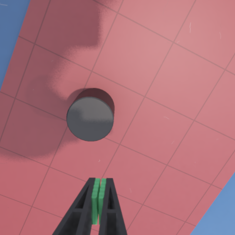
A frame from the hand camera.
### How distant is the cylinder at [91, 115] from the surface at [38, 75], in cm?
Around 6.6cm, point to point.

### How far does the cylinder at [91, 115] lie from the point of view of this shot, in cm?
Roughly 19.1cm.

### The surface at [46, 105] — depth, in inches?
Around 8.9in.

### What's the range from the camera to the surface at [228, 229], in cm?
Estimated at 27.2cm.

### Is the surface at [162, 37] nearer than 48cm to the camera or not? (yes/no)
Yes

